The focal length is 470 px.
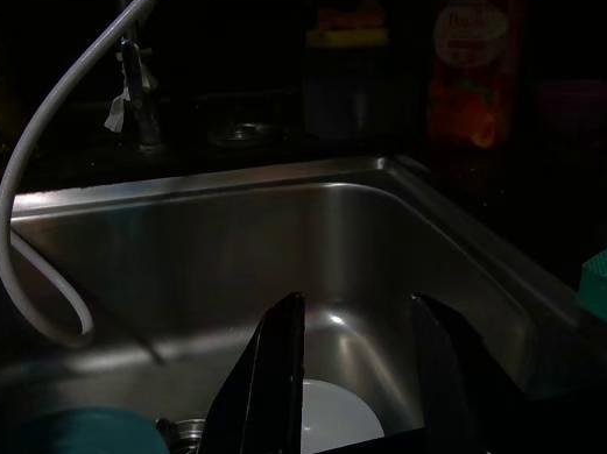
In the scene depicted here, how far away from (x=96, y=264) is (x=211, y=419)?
1.488ft

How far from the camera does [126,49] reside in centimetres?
46.4

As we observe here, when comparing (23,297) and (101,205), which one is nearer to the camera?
(23,297)

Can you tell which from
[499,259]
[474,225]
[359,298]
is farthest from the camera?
[359,298]

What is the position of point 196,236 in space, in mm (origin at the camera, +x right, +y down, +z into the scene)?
(-110, 10, 498)

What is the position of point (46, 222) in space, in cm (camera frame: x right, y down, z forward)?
(-24.2, -0.4, 46.0)

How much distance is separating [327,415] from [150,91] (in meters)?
0.345

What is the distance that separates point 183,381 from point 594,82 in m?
0.517

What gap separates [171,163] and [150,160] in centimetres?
2.6

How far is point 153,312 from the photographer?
0.514m

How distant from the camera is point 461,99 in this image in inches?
18.61

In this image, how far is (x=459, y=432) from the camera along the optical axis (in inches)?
3.01

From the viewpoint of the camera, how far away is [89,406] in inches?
18.79

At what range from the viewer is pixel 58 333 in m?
0.379

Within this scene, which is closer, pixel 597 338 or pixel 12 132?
pixel 597 338

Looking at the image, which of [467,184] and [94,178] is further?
[94,178]

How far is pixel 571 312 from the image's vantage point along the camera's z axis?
10.74 inches

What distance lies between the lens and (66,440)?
1.415 ft

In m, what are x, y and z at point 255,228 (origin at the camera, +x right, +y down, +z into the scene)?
(-0.050, 0.001, 0.508)

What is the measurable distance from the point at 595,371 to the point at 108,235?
1.384ft

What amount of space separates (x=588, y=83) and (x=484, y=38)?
0.417 ft

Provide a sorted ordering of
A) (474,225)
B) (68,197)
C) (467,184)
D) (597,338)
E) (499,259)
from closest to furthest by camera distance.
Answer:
(597,338) < (499,259) < (474,225) < (467,184) < (68,197)

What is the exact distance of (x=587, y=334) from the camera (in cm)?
25.9
